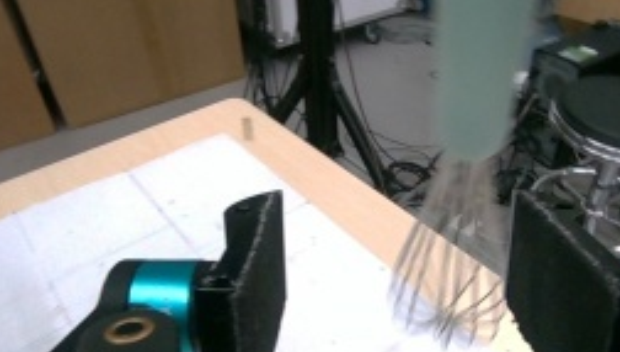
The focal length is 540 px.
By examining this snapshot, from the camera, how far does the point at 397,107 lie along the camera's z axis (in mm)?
2106

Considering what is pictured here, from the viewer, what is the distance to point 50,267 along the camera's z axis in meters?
0.536

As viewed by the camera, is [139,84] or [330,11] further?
[139,84]

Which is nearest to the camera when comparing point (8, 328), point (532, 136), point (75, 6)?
point (8, 328)

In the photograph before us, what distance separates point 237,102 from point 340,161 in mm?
987

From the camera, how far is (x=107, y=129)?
206.3cm

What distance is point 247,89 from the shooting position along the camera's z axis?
2261 mm

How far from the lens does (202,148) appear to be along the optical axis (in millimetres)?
692

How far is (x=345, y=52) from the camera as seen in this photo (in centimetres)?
253.3

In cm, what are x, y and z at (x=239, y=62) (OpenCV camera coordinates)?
(-29.3, -47.8, 233.7)

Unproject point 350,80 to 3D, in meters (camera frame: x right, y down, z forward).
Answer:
(0.179, -0.410, 2.328)

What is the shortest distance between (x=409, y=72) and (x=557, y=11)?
0.866 meters

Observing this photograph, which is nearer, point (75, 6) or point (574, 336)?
point (574, 336)

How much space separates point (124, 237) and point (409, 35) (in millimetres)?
2327

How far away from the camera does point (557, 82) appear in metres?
1.557

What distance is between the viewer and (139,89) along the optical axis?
2.133m

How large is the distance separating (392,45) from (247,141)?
78.51 inches

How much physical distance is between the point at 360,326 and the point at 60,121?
194.8cm

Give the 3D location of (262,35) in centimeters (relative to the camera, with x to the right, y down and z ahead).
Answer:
(-14.5, -43.2, 170.2)

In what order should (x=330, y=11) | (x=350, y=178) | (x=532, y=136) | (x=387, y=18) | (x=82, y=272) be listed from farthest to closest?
(x=387, y=18), (x=532, y=136), (x=330, y=11), (x=350, y=178), (x=82, y=272)

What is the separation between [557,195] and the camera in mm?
1464

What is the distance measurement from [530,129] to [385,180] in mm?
514

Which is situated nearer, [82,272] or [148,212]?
[82,272]
